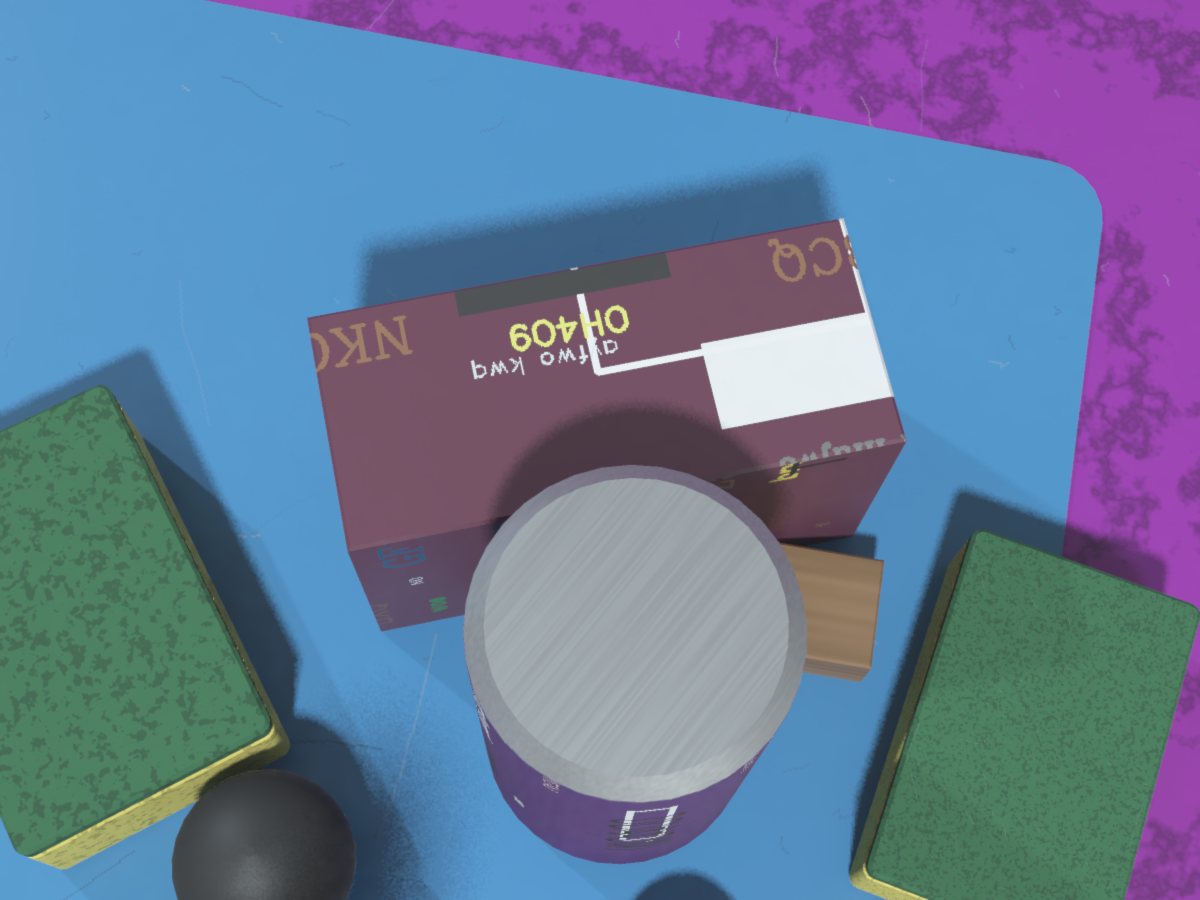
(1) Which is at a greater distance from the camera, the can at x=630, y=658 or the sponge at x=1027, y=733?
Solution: sponge
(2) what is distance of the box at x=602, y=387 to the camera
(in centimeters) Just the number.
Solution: 39.8
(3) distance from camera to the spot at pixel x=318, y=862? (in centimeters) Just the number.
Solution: 40.4
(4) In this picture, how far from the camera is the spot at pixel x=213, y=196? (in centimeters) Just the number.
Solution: 49.8
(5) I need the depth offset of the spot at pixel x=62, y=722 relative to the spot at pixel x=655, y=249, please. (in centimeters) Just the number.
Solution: -8.2
